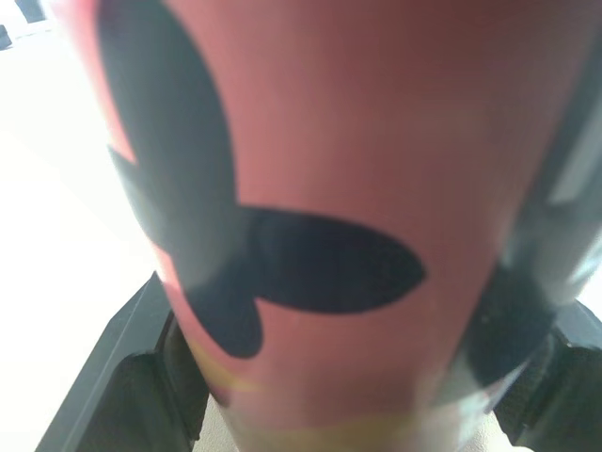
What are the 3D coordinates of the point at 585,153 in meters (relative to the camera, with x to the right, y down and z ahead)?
(0.041, -0.010, 0.053)

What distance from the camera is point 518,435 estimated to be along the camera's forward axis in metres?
0.069

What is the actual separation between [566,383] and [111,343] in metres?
0.077

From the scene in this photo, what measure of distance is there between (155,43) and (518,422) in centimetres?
8.8

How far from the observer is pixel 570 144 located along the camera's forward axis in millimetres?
52

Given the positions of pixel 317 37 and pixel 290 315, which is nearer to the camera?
pixel 317 37

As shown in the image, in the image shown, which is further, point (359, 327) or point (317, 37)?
point (359, 327)

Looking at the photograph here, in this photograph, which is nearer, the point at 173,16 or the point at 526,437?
the point at 173,16

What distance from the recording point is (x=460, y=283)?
0.063 metres

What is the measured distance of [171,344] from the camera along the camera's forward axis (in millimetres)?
63

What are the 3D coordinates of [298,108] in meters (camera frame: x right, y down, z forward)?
(0.000, -0.015, 0.048)

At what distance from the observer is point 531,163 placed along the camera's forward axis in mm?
52

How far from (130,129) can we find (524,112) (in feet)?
0.190

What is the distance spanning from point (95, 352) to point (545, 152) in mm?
76

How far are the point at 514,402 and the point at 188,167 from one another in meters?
0.072

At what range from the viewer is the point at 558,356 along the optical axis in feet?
0.205

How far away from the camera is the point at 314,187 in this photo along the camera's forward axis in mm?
54

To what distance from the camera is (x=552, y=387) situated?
0.063 meters

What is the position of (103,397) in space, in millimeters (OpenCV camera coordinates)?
(-30, 27, 56)

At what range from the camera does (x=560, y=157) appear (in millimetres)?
53

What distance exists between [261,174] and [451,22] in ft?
0.100
